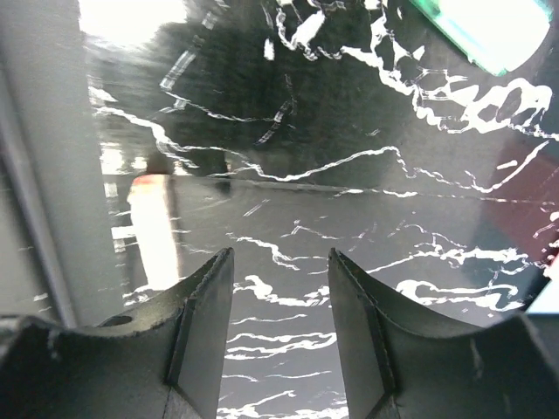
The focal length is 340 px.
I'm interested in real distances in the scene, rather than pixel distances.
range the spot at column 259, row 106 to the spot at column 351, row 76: 4.0 cm
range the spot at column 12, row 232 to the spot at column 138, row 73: 10.0 cm
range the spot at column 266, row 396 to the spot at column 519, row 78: 28.6 cm
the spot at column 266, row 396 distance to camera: 29.2 cm
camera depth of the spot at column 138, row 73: 12.8 cm
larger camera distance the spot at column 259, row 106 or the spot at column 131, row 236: The spot at column 131, row 236
